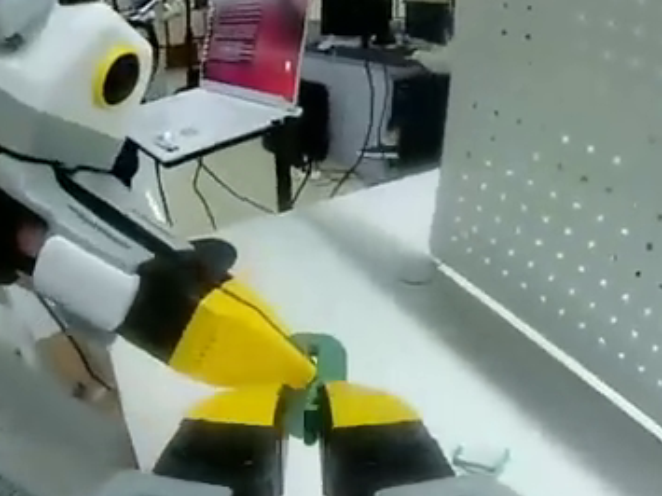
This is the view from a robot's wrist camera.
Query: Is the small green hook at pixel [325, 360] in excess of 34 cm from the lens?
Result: Nope
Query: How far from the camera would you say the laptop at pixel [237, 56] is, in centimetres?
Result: 70.1 cm
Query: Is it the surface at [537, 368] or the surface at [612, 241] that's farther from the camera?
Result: The surface at [537, 368]
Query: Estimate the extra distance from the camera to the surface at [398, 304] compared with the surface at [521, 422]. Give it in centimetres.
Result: 13.1 cm
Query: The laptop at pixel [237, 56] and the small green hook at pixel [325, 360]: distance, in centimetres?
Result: 72.2 cm
